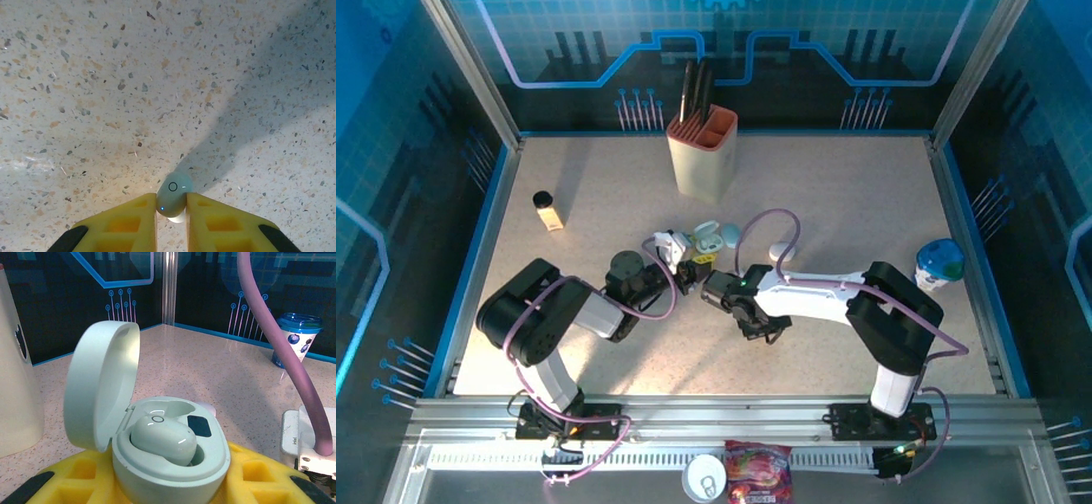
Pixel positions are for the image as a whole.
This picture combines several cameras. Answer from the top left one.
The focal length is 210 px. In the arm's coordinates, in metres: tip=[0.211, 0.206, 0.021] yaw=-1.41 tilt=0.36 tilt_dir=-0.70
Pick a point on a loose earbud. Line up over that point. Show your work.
Loose earbud: pixel (173, 190)
Spot straight below the gripper: (171, 204)
Error right in the image ≈ 0.002 m
Error up in the image ≈ 0.006 m
Image right, in the arm's axes = (cos(yaw), sin(yaw)) = (cos(-1.41), sin(-1.41)) = (0.160, -0.987)
Image up, in the arm's axes = (-sin(yaw), cos(yaw)) = (0.987, 0.160)
Move = error right · image right + error up · image up = 0.002 · (0.160, -0.987) + 0.006 · (0.987, 0.160) = (0.006, -0.001) m
Target = tip + move = (0.211, 0.206) + (0.006, -0.001) = (0.217, 0.205) m
Distance to move = √(0.006² + (-0.001)²) = 0.006 m
Lined up already (within 0.02 m)? 0.006 < 0.02, so yes
